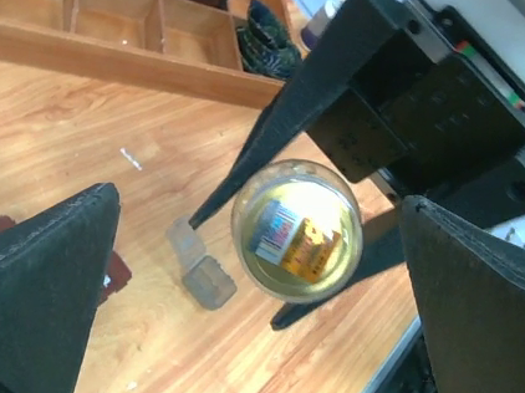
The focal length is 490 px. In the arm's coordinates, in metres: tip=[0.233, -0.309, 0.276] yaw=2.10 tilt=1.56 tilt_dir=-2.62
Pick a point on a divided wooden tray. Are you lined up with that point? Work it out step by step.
Divided wooden tray: at (93, 19)
Going straight down, the gripper lands at: (251, 208)
Error right in the picture ~ -0.064 m
Error up in the picture ~ 0.328 m
Picture right, in the arm's axes = (cos(yaw), sin(yaw)) = (cos(2.10), sin(2.10)) = (-0.505, 0.863)
Picture up, in the arm's axes = (-sin(yaw), cos(yaw)) = (-0.863, -0.505)
Move = error right * picture right + error up * picture up = -0.064 * (-0.505, 0.863) + 0.328 * (-0.863, -0.505) = (-0.251, -0.221) m
Target = tip + move = (0.233, -0.309) + (-0.251, -0.221) = (-0.018, -0.530) m
Length of the move = sqrt((-0.251)**2 + (-0.221)**2) = 0.334 m
Lined up (within 0.02 m)? 0.334 >= 0.02, so no
